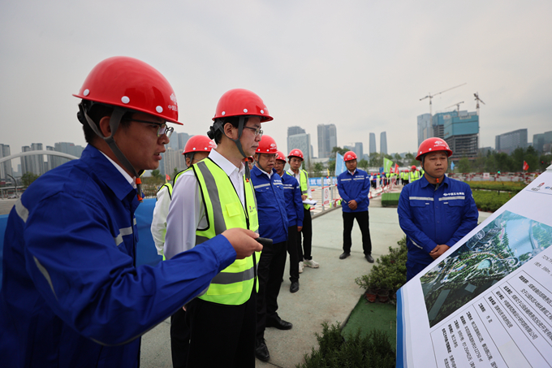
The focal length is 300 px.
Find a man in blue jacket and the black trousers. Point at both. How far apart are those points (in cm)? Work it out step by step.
Man in blue jacket: at (278, 238), depth ≈ 209.1 cm
Black trousers: at (269, 283), depth ≈ 211.7 cm
Gap in the image plane ≈ 33.2 cm
Depth gap = 211.7 − 209.1 = 2.6 cm
Total distance = √(gap in the image plane² + depth gap²) = √(33.2² + 2.6²) = 33.3 cm
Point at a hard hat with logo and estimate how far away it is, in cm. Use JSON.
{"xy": [127, 98], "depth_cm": 82.1}
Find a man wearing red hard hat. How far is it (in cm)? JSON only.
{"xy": [434, 208], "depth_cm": 183.1}
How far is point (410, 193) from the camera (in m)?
1.93
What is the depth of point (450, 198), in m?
1.80
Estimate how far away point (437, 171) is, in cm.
182.6
